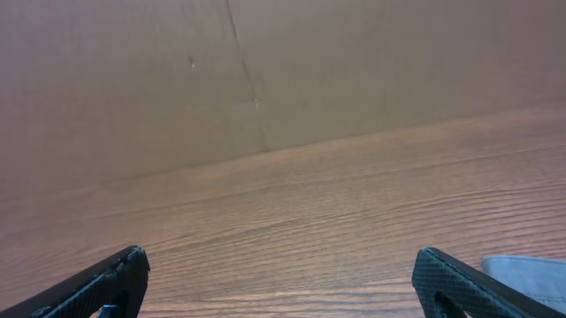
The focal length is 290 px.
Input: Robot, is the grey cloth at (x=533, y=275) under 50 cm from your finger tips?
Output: Yes
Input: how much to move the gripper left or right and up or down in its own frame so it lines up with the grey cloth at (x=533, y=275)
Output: Right by 21.5 cm; down by 12.0 cm
